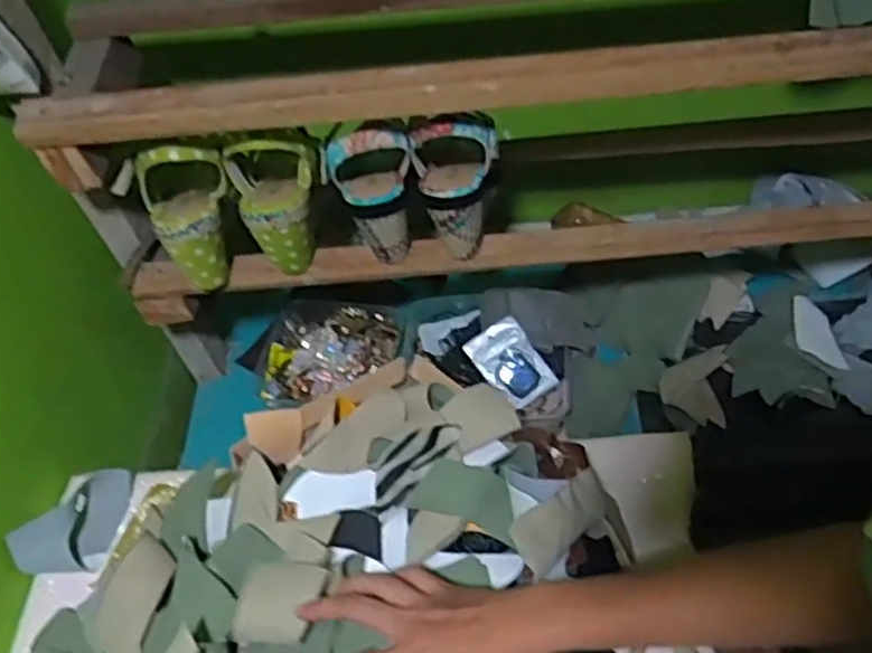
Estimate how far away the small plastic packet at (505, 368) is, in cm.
91.0
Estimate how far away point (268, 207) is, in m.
0.70
